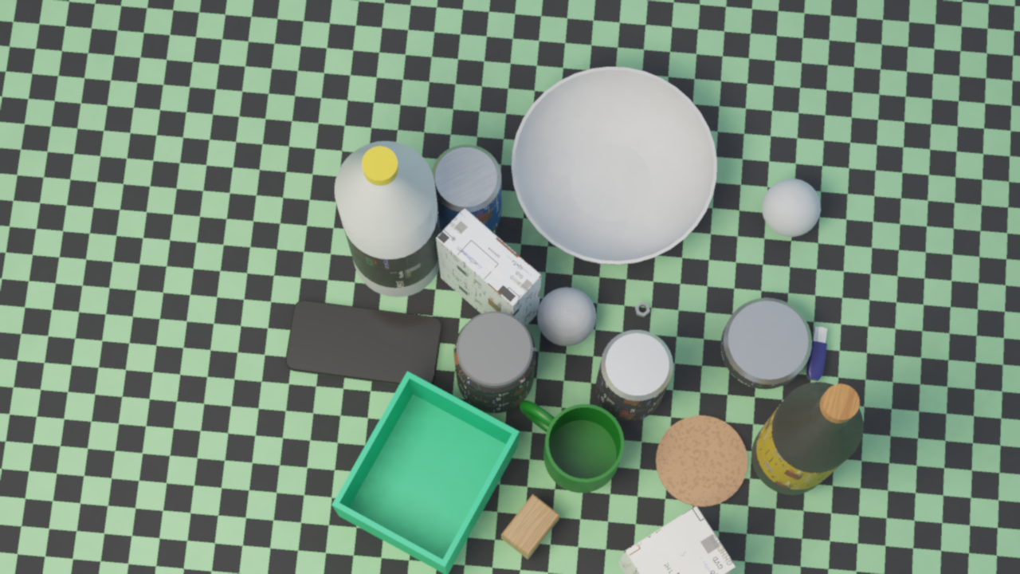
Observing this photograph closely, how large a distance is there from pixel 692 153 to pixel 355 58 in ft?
1.16

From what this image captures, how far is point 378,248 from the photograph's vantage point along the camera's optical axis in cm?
182.2

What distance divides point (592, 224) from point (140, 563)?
0.55 metres

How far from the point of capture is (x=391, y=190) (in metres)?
1.74

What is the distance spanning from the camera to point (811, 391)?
177.4cm

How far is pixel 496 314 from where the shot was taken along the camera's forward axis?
186.5cm

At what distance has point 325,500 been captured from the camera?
1.96 metres

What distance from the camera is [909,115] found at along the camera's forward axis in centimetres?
205.4

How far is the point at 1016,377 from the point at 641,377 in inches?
15.51

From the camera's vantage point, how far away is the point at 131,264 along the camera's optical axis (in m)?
2.02

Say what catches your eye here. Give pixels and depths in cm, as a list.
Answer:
- plug (817, 355): 198.6 cm
- bottle (390, 217): 176.4 cm

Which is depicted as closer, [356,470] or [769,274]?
[356,470]

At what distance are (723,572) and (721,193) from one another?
0.40 meters

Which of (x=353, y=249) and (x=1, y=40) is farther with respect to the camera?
(x=1, y=40)

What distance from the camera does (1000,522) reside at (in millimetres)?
1962

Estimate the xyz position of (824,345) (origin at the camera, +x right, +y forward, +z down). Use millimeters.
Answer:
(305, 1988, 57)

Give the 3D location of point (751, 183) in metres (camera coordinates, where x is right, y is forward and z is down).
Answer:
(0.240, 2.038, -0.103)
